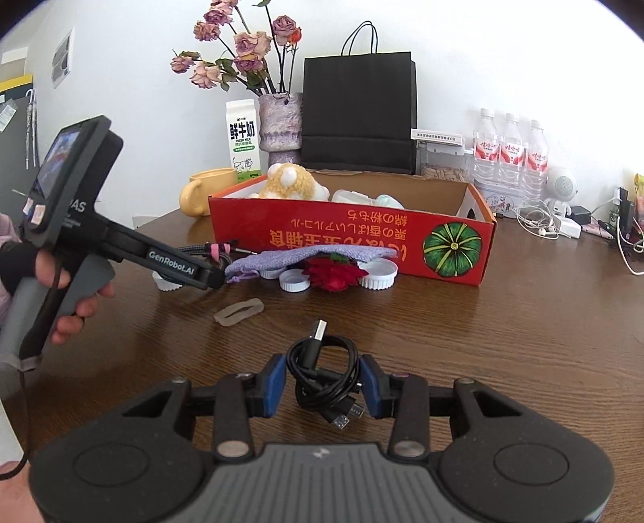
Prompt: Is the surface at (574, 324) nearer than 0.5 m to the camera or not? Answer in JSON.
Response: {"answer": true}

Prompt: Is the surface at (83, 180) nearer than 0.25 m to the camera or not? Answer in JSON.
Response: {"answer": true}

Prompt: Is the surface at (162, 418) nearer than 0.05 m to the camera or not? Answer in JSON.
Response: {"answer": false}

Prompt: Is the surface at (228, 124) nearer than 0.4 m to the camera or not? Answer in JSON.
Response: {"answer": false}

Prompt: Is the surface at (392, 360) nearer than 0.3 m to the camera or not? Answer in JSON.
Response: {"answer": true}

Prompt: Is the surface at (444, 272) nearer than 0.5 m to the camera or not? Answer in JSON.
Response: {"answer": true}

